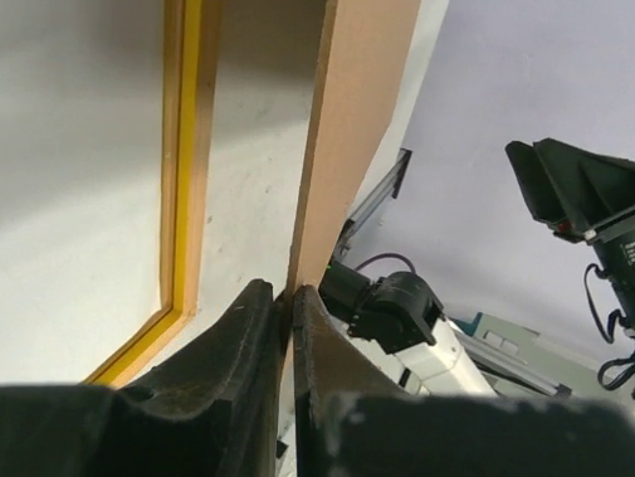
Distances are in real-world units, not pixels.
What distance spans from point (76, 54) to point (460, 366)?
1.813 feet

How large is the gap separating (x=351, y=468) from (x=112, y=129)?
22.2 centimetres

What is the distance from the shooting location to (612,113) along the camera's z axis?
70.2 cm

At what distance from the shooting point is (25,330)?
23.5cm

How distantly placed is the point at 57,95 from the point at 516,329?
35.57 inches

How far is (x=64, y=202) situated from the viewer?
0.723ft

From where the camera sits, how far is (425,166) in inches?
34.08

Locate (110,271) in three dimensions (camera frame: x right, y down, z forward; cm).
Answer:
(-10.5, 1.6, 27.2)

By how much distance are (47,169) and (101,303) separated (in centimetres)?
9.8

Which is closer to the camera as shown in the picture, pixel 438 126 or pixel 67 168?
pixel 67 168

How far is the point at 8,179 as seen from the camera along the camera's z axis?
18.9 cm

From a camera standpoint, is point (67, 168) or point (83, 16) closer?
point (83, 16)

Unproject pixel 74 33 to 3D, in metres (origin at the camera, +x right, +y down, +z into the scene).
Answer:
(-0.084, -0.071, 0.185)

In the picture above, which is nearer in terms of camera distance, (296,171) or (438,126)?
(296,171)

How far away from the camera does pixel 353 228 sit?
745 mm

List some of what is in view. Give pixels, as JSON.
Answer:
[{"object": "brown backing board", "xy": [365, 98]}]

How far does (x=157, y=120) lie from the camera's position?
0.251m

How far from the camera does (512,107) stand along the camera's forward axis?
29.73 inches
